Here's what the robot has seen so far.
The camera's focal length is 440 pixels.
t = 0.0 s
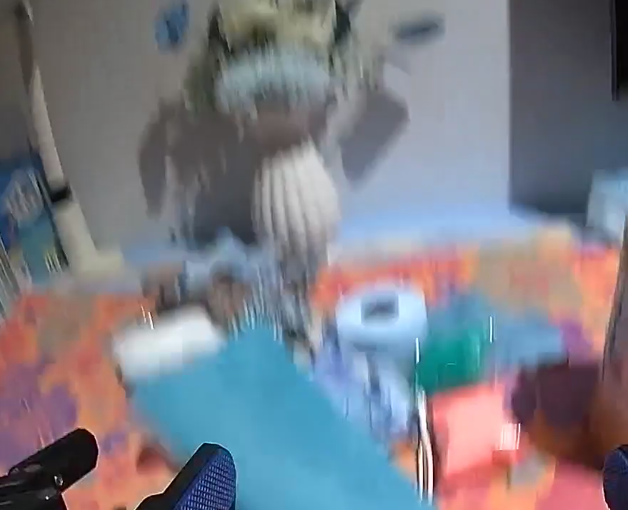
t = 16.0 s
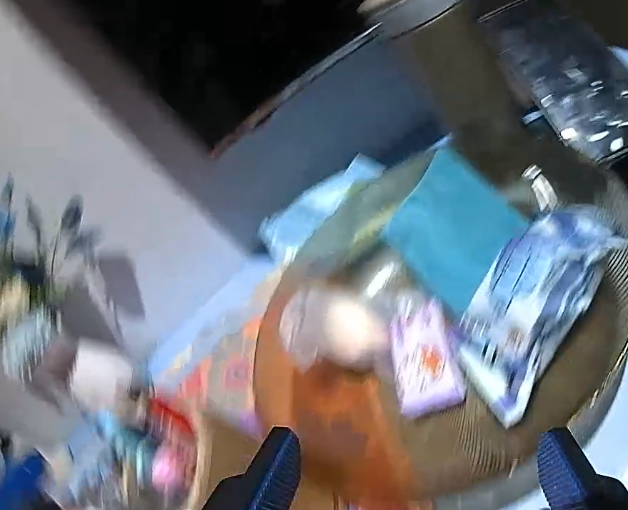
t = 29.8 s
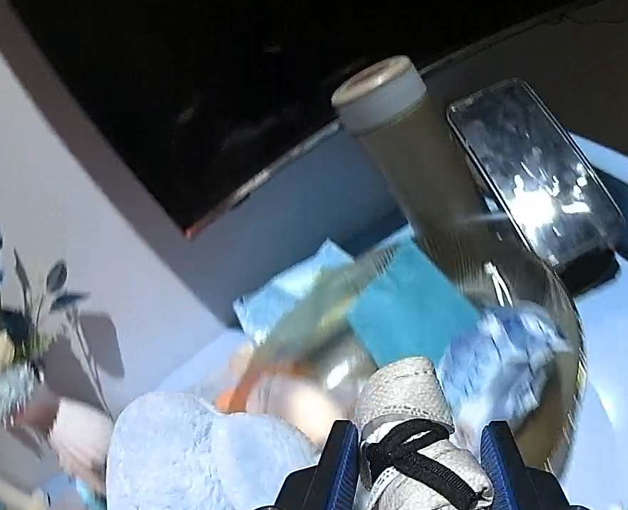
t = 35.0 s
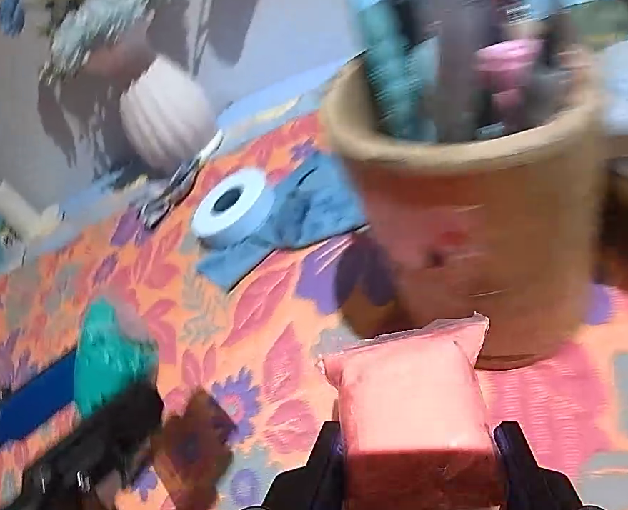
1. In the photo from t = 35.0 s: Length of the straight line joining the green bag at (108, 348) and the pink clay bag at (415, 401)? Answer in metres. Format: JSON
{"result_m": 0.100}
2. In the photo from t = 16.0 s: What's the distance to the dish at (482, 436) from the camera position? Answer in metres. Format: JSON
{"result_m": 0.234}
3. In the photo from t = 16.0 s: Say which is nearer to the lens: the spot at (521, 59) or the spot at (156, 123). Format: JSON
{"result": "spot at (521, 59)"}
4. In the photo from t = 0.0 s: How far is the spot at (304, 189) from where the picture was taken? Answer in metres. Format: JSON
{"result_m": 0.419}
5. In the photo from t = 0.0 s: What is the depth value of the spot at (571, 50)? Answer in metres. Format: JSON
{"result_m": 0.413}
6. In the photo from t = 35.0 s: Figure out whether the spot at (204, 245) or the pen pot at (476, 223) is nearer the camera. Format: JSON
{"result": "pen pot at (476, 223)"}
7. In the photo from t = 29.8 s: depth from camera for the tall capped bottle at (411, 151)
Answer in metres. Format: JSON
{"result_m": 0.324}
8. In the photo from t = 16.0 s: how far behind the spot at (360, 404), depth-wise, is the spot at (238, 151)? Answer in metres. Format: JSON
{"result_m": 0.216}
